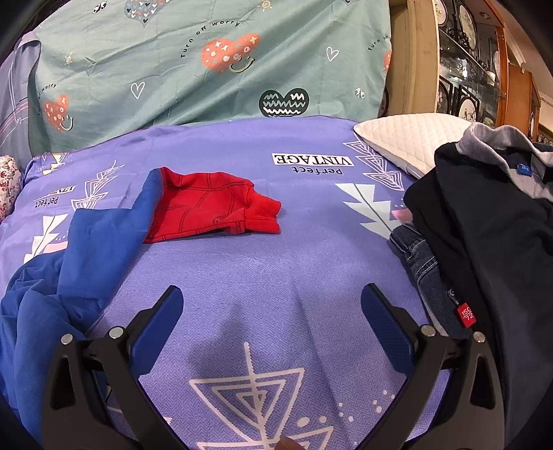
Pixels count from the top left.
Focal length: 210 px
Determine the distance from the point at column 315, row 175 to the white quilted pillow at column 411, row 138. Report lengths in mm. Roughly is fine. Say it as you would aloud.
Two hundred forty-two millimetres.

